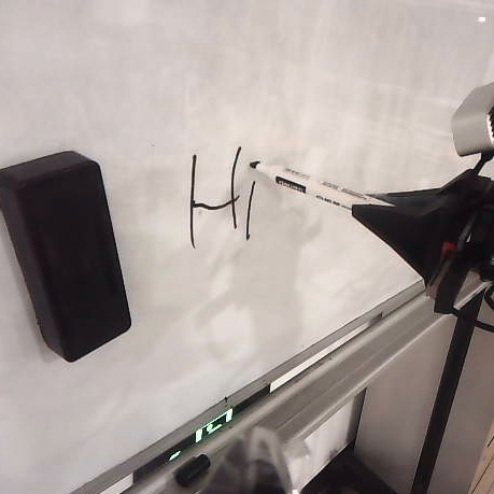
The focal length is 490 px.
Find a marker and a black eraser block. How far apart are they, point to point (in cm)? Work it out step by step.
Marker: at (324, 191), depth ≈ 38.8 cm
Black eraser block: at (52, 196), depth ≈ 26.3 cm
Offset in the image plane ≈ 15.5 cm
Depth offset = 38.8 - 26.3 = 12.5 cm
Straight-line distance = √(offset in the image plane² + depth offset²) = √(15.5² + 12.5²) = 19.9 cm
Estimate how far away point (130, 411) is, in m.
0.414
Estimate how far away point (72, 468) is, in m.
0.387
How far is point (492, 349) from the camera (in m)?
1.242
